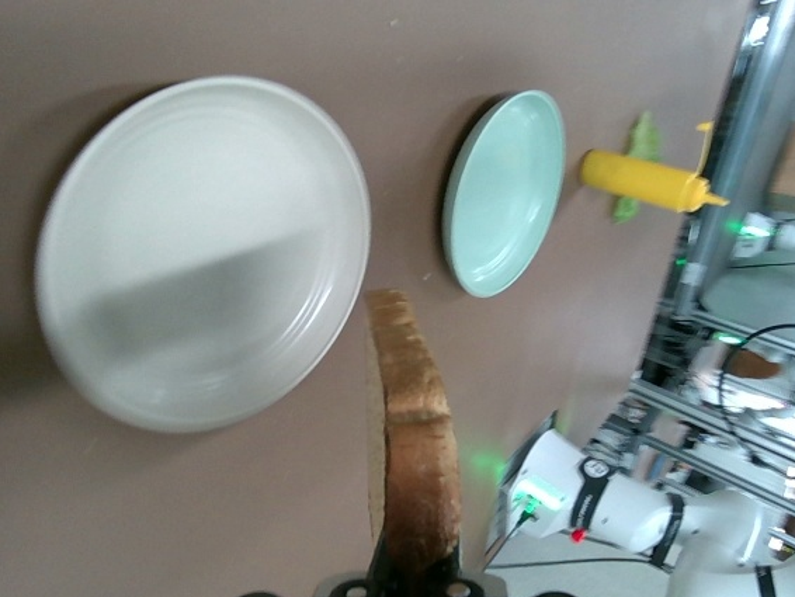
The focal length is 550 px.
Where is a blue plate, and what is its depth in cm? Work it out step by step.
Location: (503, 188)
Opposite edges: (477, 295), (528, 92)
Size in pixels = √((528 - 477)² + (295 - 92)²) = 209 px
Real size ≈ 19.6 cm
Depth = focal length · real size / size in pixels = 550 · 19.6 / 209 = 51.6 cm
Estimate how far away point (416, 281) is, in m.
0.50
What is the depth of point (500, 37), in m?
0.47
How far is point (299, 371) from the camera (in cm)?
38.4
